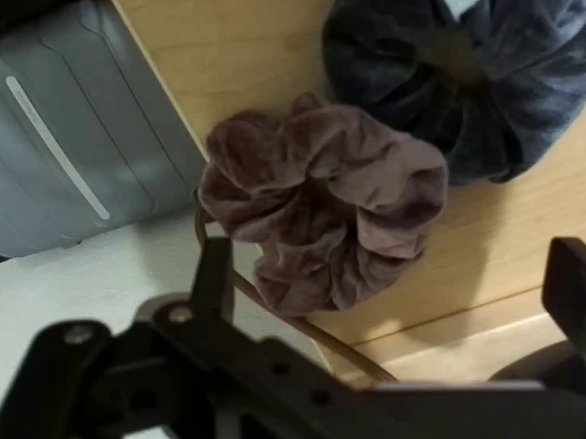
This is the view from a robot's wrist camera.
distance the blue-grey scrunchie seen at (542, 66) and the spot at (539, 31)

2.2 centimetres

The spot at (539, 31) vs the spot at (166, 48): is the first one farther from the camera? Reply YES or NO.

NO

How much distance separates the camera from the blue-grey scrunchie seen at (542, 66)?

18.3 centimetres

